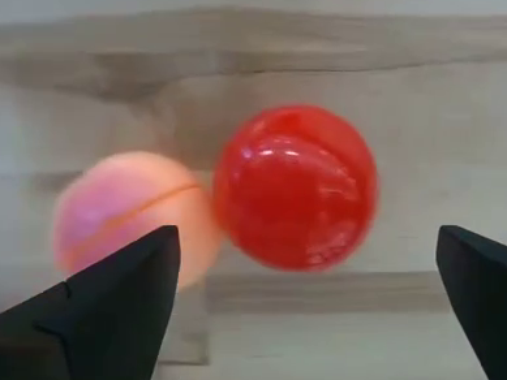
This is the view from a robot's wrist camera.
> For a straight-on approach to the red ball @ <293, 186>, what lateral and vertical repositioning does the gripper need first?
0.7 cm left, then 0.8 cm up
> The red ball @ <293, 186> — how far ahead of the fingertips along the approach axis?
About 1.9 cm
